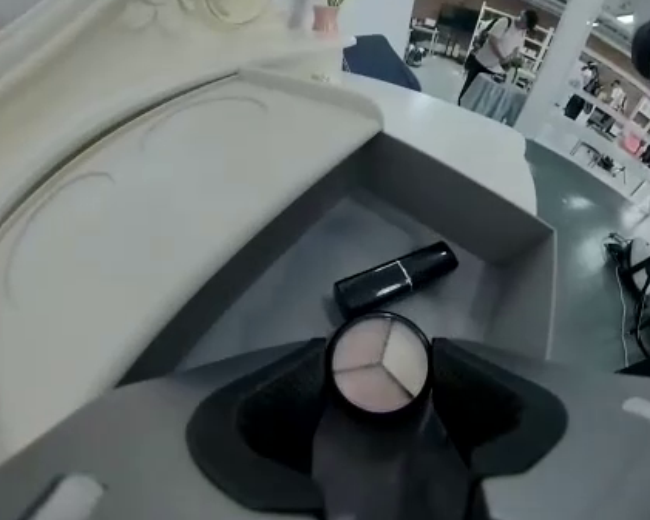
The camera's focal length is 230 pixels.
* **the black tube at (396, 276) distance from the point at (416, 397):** 64 millimetres
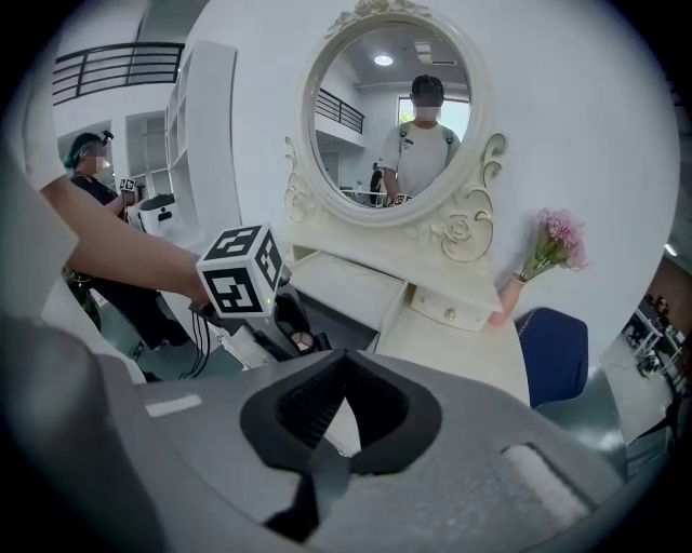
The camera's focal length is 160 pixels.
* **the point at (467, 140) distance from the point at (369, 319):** 410 millimetres
